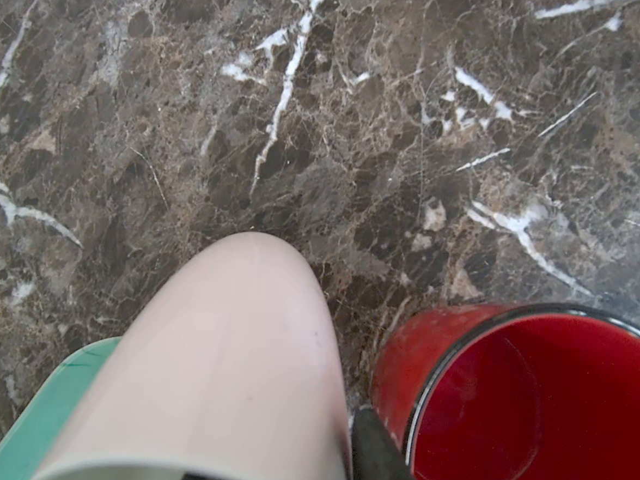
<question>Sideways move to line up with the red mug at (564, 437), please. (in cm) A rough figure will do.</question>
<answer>Best guess: 11 centimetres right.</answer>
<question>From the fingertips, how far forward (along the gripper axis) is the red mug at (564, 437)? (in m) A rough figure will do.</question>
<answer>Roughly 0.03 metres.</answer>
